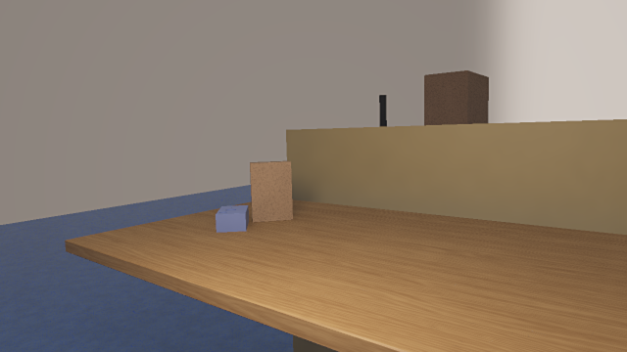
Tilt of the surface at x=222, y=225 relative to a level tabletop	90 degrees
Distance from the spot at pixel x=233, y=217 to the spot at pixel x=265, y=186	14.0cm
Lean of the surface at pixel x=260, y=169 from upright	0 degrees
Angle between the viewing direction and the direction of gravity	84 degrees
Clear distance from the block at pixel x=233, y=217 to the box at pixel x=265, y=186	0.9cm
